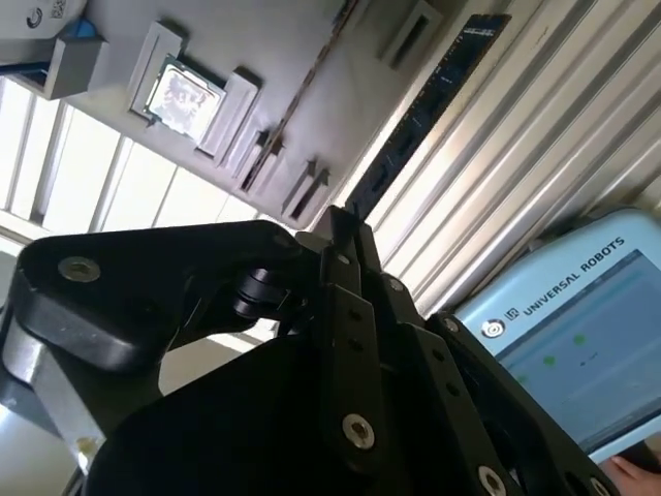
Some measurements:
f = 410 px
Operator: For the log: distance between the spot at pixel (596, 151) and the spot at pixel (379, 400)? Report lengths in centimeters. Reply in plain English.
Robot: They're about 27.5 centimeters apart.
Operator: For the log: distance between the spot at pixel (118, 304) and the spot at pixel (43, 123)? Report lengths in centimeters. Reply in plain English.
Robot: They're about 25.7 centimeters apart.
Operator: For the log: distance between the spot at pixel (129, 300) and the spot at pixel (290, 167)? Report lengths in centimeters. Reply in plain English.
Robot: They're about 20.1 centimeters apart.
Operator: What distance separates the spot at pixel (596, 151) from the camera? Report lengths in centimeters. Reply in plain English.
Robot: Close to 26.9 centimeters.
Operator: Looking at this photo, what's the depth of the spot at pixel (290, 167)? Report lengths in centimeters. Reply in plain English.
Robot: 26.5 centimeters.
